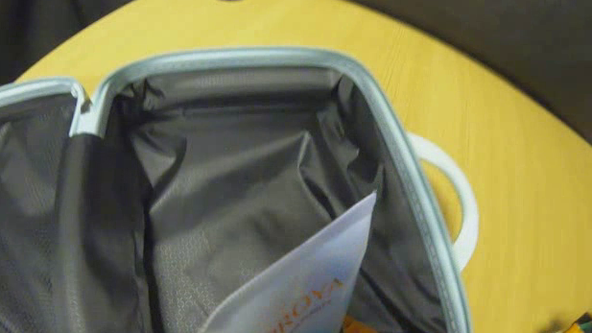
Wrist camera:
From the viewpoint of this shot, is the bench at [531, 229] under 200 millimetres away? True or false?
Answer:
false
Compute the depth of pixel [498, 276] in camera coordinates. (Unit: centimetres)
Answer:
25.1
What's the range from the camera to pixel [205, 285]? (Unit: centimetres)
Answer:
19.0
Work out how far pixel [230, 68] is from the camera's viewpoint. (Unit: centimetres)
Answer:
23.8
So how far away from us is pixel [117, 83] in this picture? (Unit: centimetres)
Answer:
19.6
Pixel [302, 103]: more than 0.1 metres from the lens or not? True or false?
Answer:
true
